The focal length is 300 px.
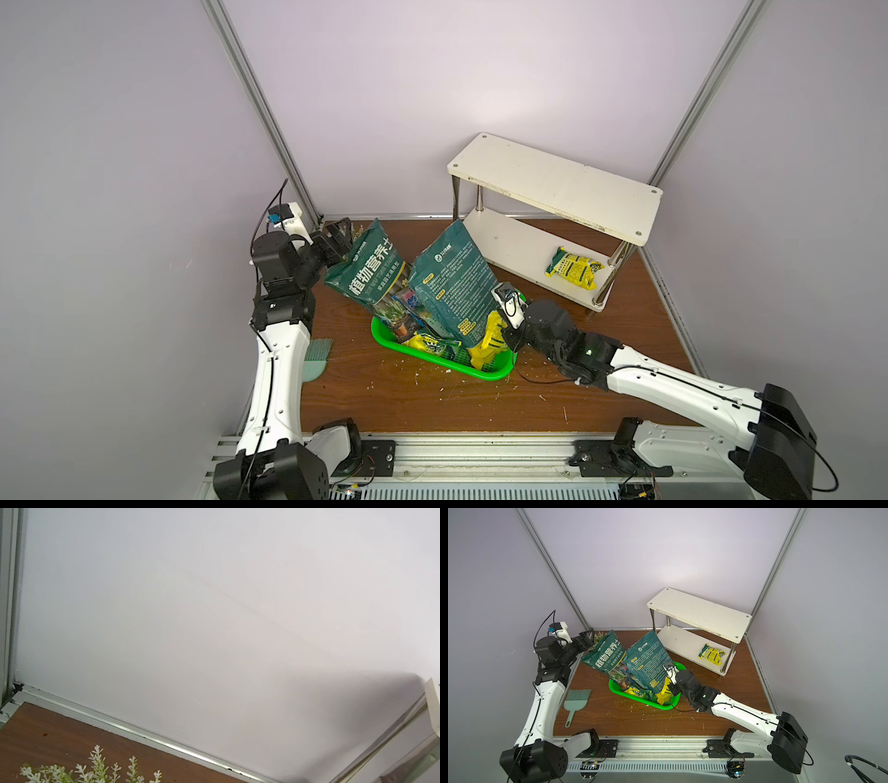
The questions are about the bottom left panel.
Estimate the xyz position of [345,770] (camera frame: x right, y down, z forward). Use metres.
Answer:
(0.234, 0.216, 0.506)

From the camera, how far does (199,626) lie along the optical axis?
454 mm

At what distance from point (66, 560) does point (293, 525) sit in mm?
295

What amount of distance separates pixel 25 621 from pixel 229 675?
0.310m

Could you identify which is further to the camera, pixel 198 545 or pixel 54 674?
pixel 54 674

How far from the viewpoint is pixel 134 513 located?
397 mm

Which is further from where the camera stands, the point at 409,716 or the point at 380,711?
the point at 380,711

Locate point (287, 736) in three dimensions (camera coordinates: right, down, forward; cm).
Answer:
(12.8, 16.3, 53.5)

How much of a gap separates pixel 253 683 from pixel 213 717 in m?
0.099

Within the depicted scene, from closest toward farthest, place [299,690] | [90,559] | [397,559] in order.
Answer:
[397,559] < [90,559] < [299,690]

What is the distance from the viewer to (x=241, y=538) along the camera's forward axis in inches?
15.60

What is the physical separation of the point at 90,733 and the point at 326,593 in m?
0.428

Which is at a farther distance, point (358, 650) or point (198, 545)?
point (358, 650)

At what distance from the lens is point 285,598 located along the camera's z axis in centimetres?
42.3

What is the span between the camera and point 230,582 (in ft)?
1.383

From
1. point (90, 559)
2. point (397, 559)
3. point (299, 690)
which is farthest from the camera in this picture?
point (299, 690)

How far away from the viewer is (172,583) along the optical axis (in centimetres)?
43.0

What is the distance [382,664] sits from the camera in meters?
0.452

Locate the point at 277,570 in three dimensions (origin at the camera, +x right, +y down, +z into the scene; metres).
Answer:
(0.078, -0.089, 0.408)

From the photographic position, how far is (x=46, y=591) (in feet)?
1.483

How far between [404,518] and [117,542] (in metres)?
0.355

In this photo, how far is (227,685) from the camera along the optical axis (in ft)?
1.625

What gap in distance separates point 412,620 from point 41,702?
0.598 m
